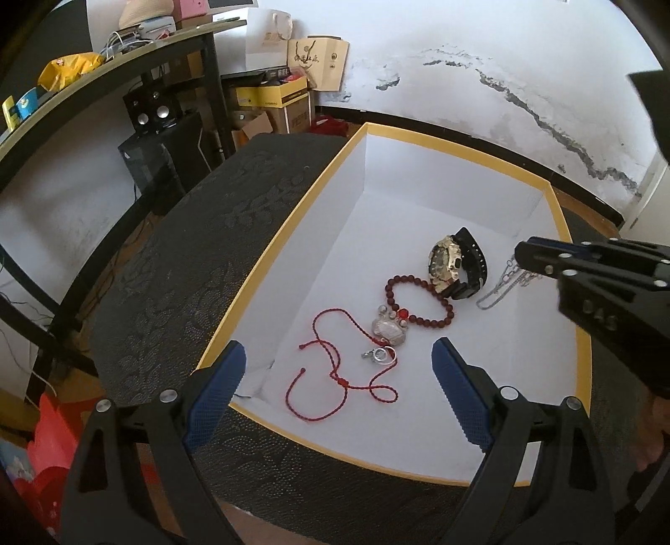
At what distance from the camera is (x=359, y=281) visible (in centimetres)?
26.4

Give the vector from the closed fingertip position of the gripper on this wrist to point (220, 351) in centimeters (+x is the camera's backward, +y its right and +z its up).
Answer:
(0.3, -6.4, -0.9)

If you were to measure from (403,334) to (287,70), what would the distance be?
1.315 m

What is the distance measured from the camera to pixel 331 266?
27.5 cm

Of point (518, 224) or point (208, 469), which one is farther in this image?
point (518, 224)

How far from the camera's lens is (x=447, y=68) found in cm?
96.9

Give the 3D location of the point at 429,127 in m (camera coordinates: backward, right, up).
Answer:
(-1.303, 0.563, 0.867)

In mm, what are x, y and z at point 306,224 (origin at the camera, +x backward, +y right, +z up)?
(-200, -23, 37)

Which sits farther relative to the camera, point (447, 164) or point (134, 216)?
point (134, 216)

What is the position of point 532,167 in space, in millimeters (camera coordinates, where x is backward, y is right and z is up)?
(-1164, 1234, 656)

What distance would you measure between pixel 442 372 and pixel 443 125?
5.239 ft

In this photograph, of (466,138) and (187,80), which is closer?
(187,80)

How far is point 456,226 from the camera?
1.015 feet

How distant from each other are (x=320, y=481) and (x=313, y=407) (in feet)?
0.222

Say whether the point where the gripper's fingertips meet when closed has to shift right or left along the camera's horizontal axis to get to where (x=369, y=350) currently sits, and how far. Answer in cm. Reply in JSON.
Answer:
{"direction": "right", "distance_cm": 3.1}

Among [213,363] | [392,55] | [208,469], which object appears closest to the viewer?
[213,363]

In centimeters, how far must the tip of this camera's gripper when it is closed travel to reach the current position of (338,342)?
10.1

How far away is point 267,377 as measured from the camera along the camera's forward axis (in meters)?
0.206

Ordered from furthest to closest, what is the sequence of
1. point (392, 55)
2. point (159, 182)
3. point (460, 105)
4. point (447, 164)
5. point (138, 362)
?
1. point (460, 105)
2. point (392, 55)
3. point (159, 182)
4. point (447, 164)
5. point (138, 362)

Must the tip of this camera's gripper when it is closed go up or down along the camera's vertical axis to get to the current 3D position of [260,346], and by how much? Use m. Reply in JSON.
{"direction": "down", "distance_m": 0.021}

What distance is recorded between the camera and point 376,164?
1.004 ft

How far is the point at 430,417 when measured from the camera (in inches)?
7.31

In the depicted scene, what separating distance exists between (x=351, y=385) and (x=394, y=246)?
0.162 meters

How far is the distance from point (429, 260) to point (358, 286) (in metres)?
0.089

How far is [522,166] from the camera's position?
1.199 m

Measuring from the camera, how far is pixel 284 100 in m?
0.973

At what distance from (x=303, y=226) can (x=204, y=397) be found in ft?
0.486
